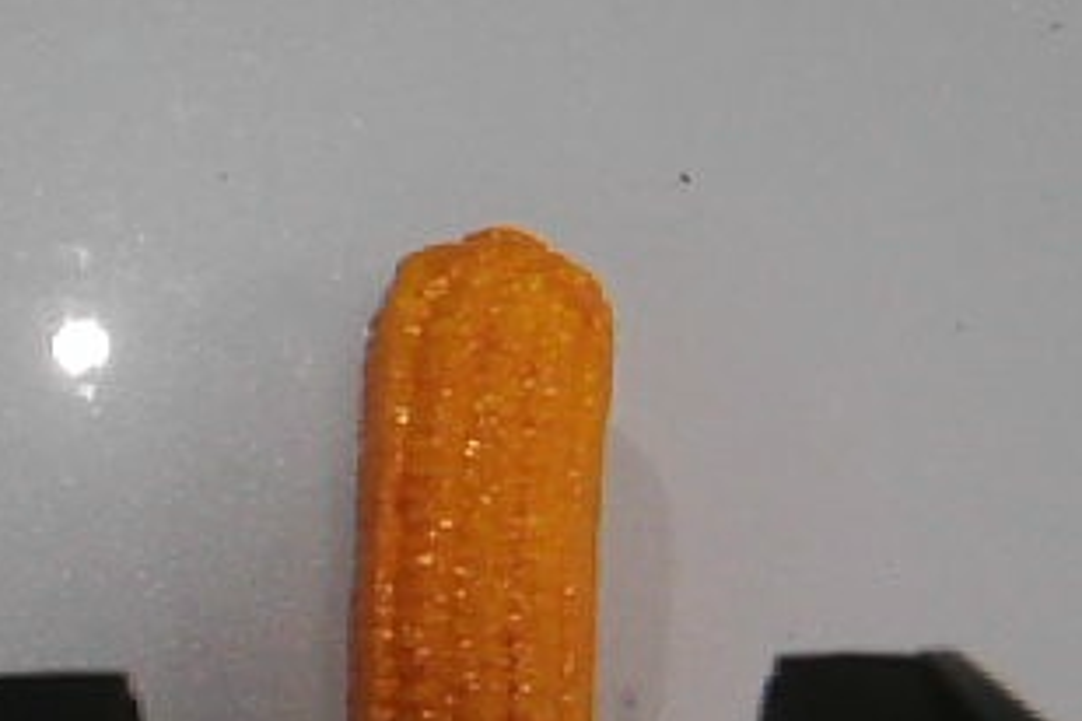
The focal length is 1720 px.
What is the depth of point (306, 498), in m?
0.329
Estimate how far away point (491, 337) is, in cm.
29.7
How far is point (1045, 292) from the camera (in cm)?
34.8
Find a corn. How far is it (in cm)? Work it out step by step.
Pixel: (488, 344)
Opposite edges: (355, 625), (593, 637)
Apparent size = √((593 − 355)² + (637 − 625)²) = 238 px
True size ≈ 3.9 cm
Distance from the camera = focal length × true size / apparent size = 1720 × 3.9 / 238 = 28.2 cm
